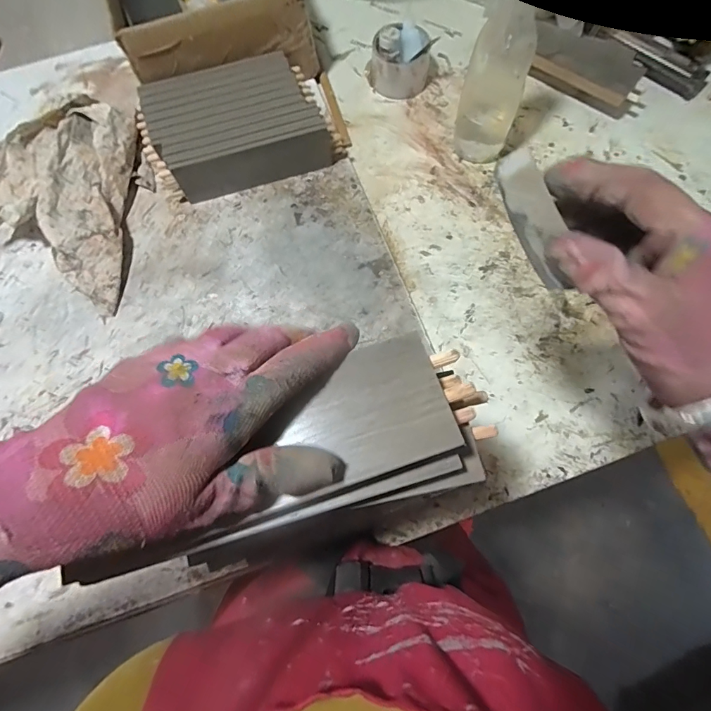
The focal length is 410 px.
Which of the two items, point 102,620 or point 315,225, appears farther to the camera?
point 315,225

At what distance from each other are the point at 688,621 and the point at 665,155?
1.17 metres

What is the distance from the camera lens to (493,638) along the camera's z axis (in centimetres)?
19.9

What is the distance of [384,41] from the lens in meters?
0.59

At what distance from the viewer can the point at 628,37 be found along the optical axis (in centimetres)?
62.9

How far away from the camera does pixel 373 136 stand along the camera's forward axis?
0.61 m

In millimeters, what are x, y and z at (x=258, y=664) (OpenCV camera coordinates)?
(-47, 150, 197)

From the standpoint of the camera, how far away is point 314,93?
2.023 ft

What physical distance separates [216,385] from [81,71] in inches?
30.11

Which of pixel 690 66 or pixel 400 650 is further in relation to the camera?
pixel 690 66

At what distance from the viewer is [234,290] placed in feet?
1.70

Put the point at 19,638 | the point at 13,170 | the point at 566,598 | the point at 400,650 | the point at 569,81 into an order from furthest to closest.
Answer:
the point at 566,598 → the point at 569,81 → the point at 13,170 → the point at 19,638 → the point at 400,650

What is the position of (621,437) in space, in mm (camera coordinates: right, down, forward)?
(297, 91, 451)

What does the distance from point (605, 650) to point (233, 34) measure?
157.9 centimetres

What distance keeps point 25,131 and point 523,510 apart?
4.636ft

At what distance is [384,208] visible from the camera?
56.7cm

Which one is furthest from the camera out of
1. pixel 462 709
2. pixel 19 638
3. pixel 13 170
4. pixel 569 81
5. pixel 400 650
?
pixel 569 81

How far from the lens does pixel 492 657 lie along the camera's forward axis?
0.626ft

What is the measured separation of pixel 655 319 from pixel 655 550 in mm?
1290

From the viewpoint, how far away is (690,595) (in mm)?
1064

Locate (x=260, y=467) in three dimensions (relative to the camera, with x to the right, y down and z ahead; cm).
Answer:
(-4.2, 4.9, 17.9)

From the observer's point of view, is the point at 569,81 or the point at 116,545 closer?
the point at 116,545

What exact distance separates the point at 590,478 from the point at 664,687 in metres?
0.62
